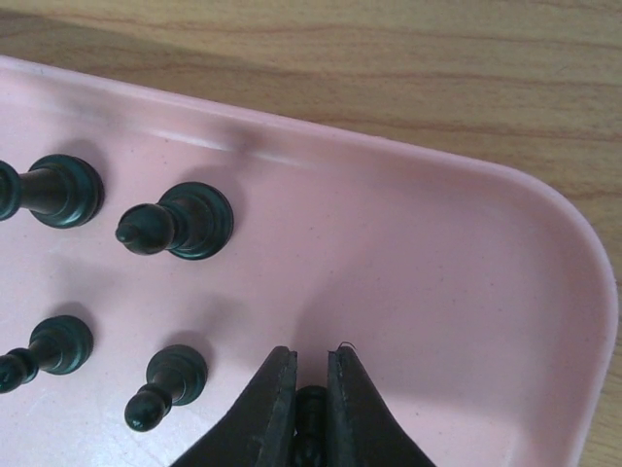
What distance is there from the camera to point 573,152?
0.094 m

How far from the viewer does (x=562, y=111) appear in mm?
93

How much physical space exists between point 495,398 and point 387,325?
0.033m

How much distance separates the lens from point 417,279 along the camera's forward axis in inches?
3.77

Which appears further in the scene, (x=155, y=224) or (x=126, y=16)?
(x=126, y=16)

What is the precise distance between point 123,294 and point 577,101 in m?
0.126

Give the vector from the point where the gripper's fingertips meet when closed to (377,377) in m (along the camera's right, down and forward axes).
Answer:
(0.016, 0.004, 0.003)

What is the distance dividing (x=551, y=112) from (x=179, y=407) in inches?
4.86

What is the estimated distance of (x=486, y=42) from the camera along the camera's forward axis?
3.68 inches

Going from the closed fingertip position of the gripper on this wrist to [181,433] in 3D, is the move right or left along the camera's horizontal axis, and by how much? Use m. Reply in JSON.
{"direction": "left", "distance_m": 0.037}

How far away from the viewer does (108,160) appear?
0.099m

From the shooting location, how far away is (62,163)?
9.3 centimetres

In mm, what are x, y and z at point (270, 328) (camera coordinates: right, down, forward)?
(-11, 25, 100)

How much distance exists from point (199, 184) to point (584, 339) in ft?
0.321

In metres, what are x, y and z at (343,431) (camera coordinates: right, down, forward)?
(0.005, 0.031, 0.060)

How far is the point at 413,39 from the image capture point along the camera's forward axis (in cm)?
9.5

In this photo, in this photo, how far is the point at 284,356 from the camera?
8.0cm

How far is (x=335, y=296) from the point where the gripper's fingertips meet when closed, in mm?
19

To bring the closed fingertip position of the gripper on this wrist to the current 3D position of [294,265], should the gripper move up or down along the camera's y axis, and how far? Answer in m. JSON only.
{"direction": "up", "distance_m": 0.026}

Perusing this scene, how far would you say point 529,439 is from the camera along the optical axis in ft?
0.313

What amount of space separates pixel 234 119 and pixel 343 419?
0.212 ft

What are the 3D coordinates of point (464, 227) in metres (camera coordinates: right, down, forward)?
(0.038, -0.001, 0.094)

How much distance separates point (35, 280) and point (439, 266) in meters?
0.108

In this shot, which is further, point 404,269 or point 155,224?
point 404,269
